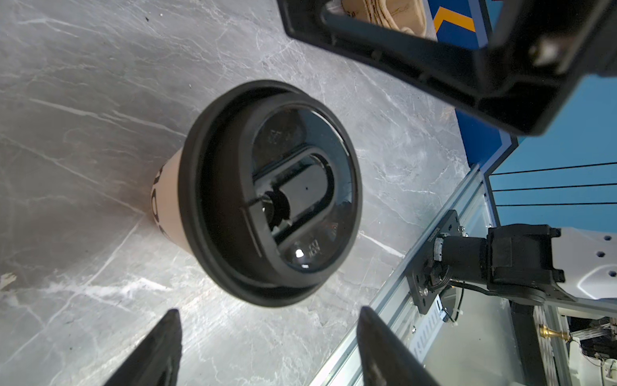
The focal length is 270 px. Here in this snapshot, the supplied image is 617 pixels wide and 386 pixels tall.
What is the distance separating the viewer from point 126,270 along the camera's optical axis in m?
0.16

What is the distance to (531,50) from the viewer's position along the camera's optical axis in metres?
0.07

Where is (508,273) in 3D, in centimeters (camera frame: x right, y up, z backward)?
(24.1, -9.0, -37.8)

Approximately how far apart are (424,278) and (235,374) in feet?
1.03

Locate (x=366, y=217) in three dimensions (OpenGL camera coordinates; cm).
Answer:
(7.0, -2.7, -35.3)

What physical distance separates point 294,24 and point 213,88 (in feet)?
0.49

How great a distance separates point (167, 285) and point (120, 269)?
33 mm

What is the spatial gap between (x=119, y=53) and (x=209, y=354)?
0.690 ft

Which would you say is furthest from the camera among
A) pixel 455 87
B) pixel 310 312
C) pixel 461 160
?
pixel 461 160

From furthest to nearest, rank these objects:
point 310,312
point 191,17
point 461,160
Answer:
point 461,160, point 310,312, point 191,17

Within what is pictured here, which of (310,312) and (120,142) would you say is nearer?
(120,142)

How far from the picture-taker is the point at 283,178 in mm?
102

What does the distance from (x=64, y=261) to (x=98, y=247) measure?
0.056 ft

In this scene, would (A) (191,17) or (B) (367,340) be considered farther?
(A) (191,17)

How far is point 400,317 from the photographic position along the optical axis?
1.286 feet

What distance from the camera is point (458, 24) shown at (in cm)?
60.2

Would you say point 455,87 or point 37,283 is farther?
point 37,283

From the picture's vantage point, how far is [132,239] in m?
0.16

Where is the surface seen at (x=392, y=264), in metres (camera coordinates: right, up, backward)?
(0.108, -0.087, -0.388)

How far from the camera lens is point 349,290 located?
0.32 m

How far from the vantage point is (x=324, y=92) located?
310 mm

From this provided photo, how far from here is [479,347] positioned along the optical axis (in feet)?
1.92

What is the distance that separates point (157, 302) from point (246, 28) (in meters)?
0.23
